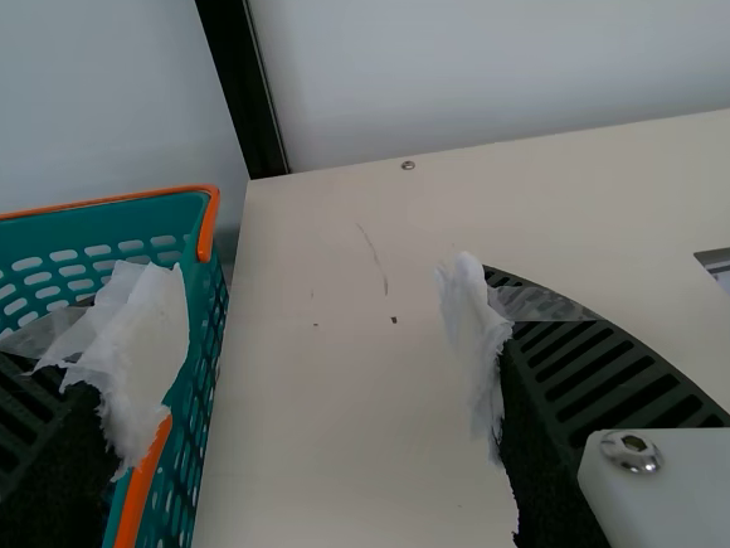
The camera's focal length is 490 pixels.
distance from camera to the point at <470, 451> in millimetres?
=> About 271 mm from the camera.
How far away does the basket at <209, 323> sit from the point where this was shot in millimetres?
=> It's about 334 mm away.
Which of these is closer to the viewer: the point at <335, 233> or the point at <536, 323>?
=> That would be the point at <536, 323>.
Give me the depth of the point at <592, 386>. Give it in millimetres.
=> 84 mm.
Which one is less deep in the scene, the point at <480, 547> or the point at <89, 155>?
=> The point at <480, 547>.
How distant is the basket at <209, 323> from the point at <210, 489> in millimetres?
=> About 109 mm, straight-line.
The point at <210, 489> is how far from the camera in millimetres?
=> It's 271 mm away.
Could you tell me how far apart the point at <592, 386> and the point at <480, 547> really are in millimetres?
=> 192 mm or so.
